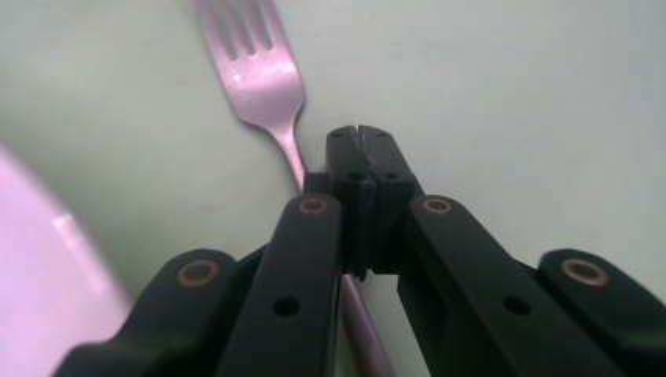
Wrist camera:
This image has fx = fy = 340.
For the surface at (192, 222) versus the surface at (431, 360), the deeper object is the surface at (192, 222).
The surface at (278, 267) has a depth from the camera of 6 cm.
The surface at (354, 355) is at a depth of 9 cm.
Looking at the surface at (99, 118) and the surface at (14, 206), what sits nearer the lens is the surface at (14, 206).
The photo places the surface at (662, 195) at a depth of 13 cm.
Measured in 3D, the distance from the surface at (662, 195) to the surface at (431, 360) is 12 cm.
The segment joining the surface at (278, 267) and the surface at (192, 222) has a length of 5 cm.
